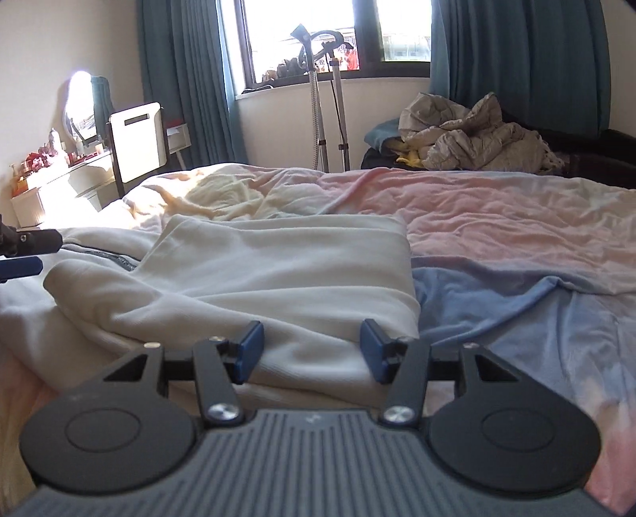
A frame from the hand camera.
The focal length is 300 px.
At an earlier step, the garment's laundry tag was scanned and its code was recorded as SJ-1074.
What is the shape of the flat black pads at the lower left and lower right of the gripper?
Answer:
Round discs
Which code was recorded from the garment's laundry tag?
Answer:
SJ-1074
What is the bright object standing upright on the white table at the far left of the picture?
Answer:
A mirror
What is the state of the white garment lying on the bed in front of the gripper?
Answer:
The white garment is folded.
the point at [157, 97] further from lens than the grey jacket seen at [469, 135]
Write 1 for yes and 0 for no.
Answer:
1
